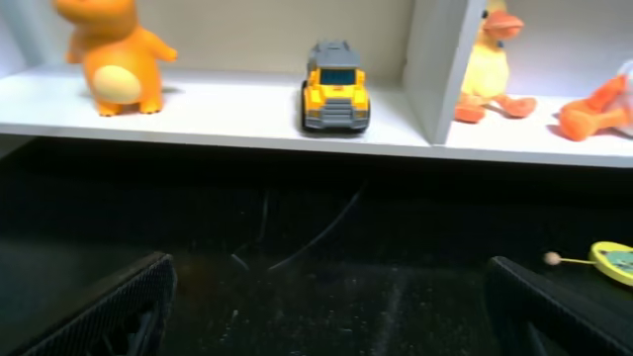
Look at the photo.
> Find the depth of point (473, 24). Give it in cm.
23.6 cm
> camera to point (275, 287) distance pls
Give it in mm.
271 mm
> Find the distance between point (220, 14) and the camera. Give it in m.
0.424 m
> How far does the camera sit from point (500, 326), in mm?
88 mm
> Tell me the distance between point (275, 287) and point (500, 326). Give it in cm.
20.6 cm
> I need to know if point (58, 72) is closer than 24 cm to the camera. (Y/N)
N
